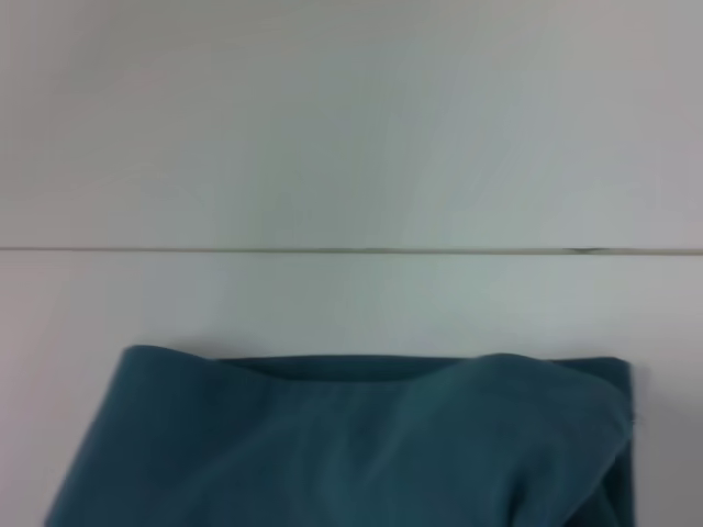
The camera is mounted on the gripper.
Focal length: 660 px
Of the two, point (550, 316) and point (51, 48), which is closest to the camera? Return JSON. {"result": "point (550, 316)"}
Is the gap between the camera and point (152, 492) smaller than 20 centimetres? Return JSON. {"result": false}
Roughly how far is point (467, 31) from point (91, 267) in the actual scene (cm)? Return JSON. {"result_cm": 29.1}
I'm trying to figure out how much farther back point (91, 267) is than point (271, 283). Any idea (cm)? Return JSON. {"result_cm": 5.9}
Work out how far point (467, 31) is from the camera's viewpoint. Use cm. Return JSON. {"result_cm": 44.5}
Is the camera more than 46 centimetres away from point (631, 441)? Return JSON. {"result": false}
How far apart, point to point, are point (550, 316) and point (152, 492) (cm)? Return JSON. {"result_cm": 19.4}
